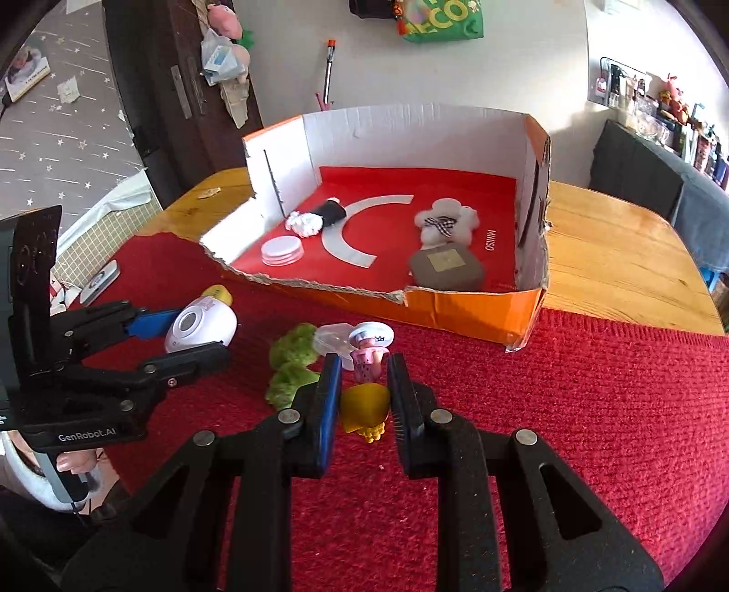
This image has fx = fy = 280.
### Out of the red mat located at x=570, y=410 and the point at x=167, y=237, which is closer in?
Looks like the red mat located at x=570, y=410.

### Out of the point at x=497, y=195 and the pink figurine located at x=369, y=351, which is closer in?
Looks like the pink figurine located at x=369, y=351.

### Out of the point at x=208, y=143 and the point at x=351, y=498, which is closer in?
Looks like the point at x=351, y=498.

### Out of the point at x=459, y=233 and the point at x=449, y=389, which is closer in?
Looks like the point at x=449, y=389.

